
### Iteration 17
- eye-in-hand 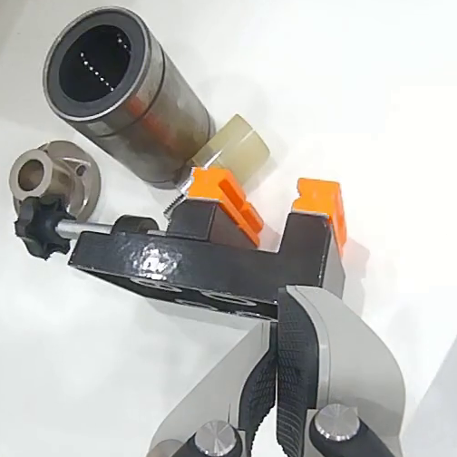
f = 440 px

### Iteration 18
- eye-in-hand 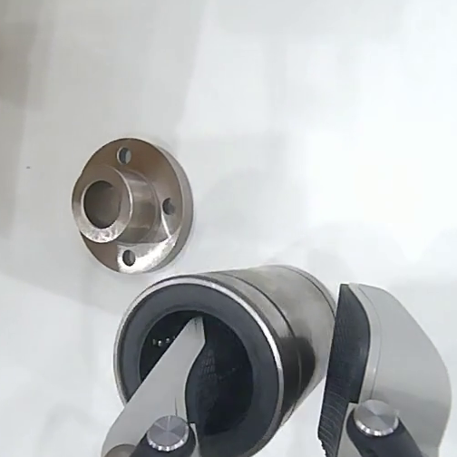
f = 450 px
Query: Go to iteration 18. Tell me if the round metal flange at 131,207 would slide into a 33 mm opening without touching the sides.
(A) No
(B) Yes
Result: A
